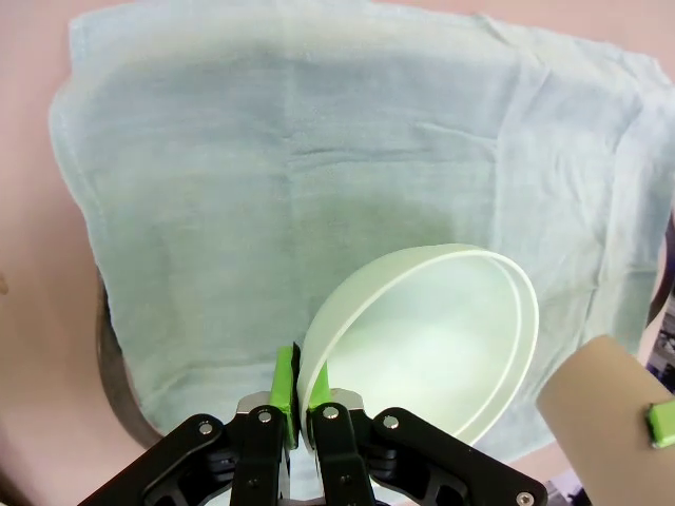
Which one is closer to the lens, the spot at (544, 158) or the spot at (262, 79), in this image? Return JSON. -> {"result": "spot at (262, 79)"}
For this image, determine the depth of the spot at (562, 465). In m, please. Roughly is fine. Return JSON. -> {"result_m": 0.37}
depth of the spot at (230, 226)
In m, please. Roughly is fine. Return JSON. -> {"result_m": 0.17}
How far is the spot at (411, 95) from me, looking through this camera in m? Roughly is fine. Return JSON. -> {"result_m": 0.16}
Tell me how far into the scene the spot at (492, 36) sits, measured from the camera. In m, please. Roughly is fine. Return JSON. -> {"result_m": 0.17}
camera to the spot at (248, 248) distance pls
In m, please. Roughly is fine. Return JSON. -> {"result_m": 0.18}
